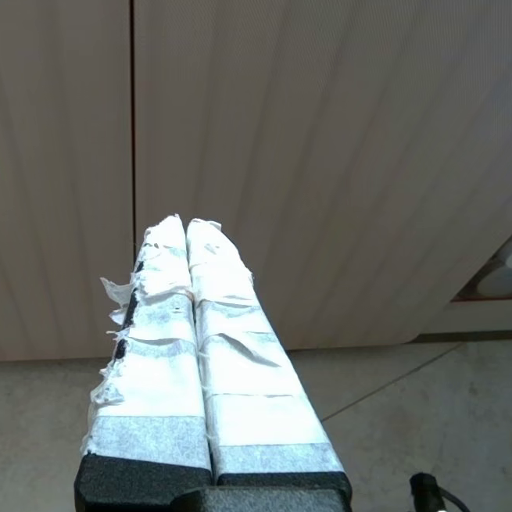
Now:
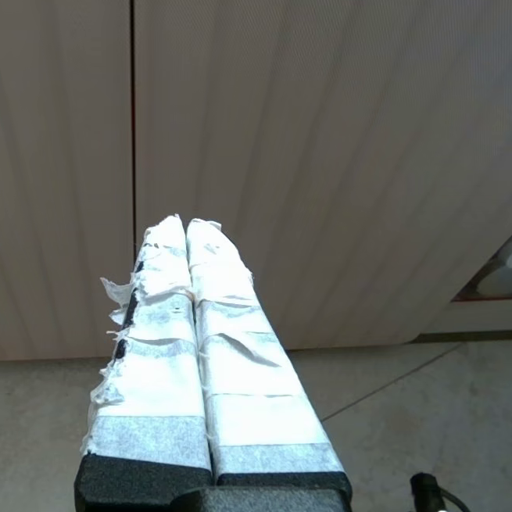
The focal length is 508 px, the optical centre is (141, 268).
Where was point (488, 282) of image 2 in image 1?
[488, 282]
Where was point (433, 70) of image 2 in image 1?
[432, 71]
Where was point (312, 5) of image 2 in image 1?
[311, 6]
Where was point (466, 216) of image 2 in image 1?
[465, 216]
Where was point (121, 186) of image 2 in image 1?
[120, 187]
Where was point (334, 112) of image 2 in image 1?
[333, 113]
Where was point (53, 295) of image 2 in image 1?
[53, 295]
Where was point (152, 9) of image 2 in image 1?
[150, 10]
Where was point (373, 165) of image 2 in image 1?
[372, 165]
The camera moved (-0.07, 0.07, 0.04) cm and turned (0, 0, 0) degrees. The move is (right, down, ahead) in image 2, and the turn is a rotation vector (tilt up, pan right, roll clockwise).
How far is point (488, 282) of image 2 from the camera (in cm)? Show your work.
Same point in image 1: (488, 282)
Lens distortion: small
Corrected for the turn = (488, 282) rotated by (0, 0, 0) degrees = (488, 282)
Shift in x = 488 - 488 = 0 px, too small to triangulate
Estimated depth: about 73.3 cm
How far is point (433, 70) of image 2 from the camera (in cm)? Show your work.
Same point in image 1: (432, 71)
Lens distortion: small
Corrected for the turn = (432, 71) rotated by (0, 0, 0) degrees = (432, 71)
Shift in x = 432 - 433 = -1 px, too small to triangulate
Estimated depth: about 37.0 cm
